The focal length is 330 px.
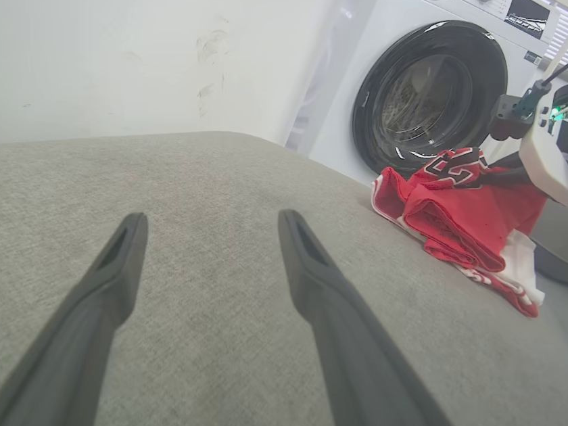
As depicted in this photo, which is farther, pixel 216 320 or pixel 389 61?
pixel 389 61

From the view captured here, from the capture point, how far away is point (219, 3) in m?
0.609

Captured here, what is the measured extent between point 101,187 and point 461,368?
280 millimetres

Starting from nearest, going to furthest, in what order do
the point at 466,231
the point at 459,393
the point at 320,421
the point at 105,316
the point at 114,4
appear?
1. the point at 105,316
2. the point at 320,421
3. the point at 459,393
4. the point at 466,231
5. the point at 114,4

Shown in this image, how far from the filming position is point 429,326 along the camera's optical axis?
0.262m

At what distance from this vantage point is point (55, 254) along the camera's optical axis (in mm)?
161

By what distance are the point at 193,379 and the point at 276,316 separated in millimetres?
66

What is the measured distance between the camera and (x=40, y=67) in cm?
39.1

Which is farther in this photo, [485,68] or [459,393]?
[485,68]

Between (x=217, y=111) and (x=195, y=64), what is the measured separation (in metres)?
0.145

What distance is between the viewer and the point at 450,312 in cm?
29.2

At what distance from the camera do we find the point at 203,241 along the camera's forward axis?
0.227 m

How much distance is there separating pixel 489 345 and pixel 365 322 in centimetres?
25.4

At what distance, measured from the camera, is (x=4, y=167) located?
0.218 metres

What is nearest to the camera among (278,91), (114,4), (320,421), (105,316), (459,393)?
(105,316)

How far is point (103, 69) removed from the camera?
0.472 meters

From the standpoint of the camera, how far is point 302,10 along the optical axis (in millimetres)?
852

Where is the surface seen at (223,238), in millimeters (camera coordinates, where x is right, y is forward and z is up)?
(-44, 240, -18)

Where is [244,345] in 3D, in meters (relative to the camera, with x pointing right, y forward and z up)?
(-0.019, 0.165, -0.065)

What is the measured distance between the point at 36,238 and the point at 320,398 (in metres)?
0.169

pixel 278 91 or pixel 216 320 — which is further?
pixel 278 91

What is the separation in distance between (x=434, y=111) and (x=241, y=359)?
1.049m

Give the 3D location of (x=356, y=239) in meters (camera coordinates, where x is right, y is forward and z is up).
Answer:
(0.069, 0.341, -0.025)
